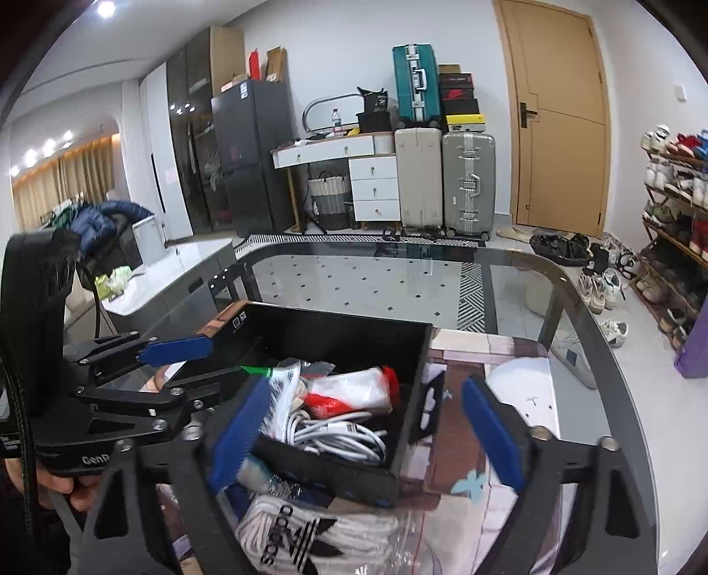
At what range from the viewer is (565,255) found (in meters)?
0.90

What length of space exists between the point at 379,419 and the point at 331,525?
9.5cm

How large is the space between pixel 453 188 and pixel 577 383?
1.62m

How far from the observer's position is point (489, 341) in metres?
0.27

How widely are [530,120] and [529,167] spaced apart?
0.41 metres

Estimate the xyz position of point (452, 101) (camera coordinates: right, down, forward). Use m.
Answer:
(0.557, -1.342, 1.341)

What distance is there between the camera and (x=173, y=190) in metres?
2.30

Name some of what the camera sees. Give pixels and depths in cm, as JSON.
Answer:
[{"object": "red-white pack", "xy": [354, 392], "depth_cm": 18.8}]

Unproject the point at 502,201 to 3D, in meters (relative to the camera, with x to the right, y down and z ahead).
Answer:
(1.107, -0.863, 1.911)

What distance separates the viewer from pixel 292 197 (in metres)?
2.12

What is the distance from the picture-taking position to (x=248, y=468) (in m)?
0.14

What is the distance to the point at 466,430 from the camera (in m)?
0.19

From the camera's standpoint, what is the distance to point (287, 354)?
0.26 metres

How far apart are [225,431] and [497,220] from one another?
7.588ft

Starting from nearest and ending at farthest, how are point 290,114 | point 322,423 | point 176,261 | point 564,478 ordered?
point 564,478 → point 322,423 → point 176,261 → point 290,114

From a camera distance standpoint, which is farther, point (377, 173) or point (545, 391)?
point (377, 173)

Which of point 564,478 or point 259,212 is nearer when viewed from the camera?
point 564,478

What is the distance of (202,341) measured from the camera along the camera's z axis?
6.87 inches
